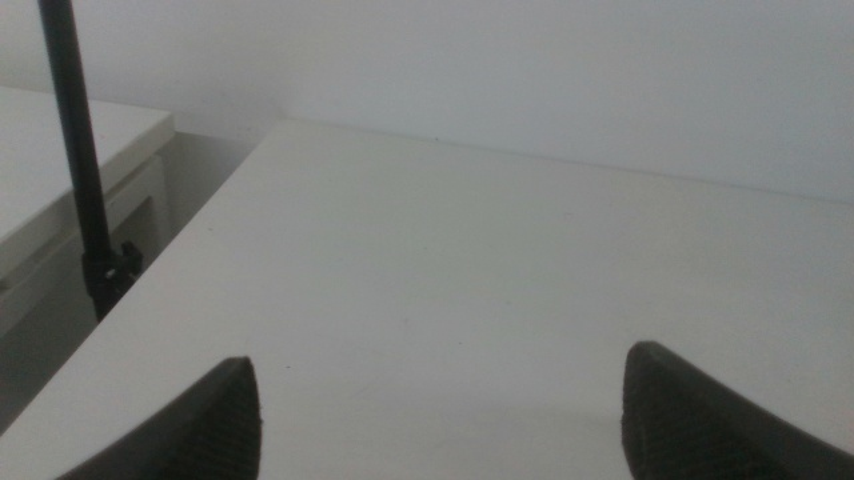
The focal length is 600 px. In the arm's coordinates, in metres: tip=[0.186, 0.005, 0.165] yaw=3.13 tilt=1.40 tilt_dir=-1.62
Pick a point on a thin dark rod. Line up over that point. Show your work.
Thin dark rod: pixel (94, 220)
Going straight down, the gripper lands: below the picture
Offset right in the picture ≈ -0.235 m
Offset up in the picture ≈ 0.326 m
Picture right, in the arm's axes = (cos(yaw), sin(yaw)) = (cos(3.13), sin(3.13)) = (-1.000, 0.012)
Picture up, in the arm's axes = (-sin(yaw), cos(yaw)) = (-0.012, -1.000)
Move = offset right × picture right + offset up × picture up = -0.235 × (-1.000, 0.012) + 0.326 × (-0.012, -1.000) = (0.231, -0.329) m
Target = tip + move = (0.186, 0.005) + (0.231, -0.329) = (0.417, -0.324) m
Distance to move = √(0.231² + (-0.329)²) = 0.402 m
Lined up to begin with (within 0.02 m)? 0.402 ≥ 0.02, so no
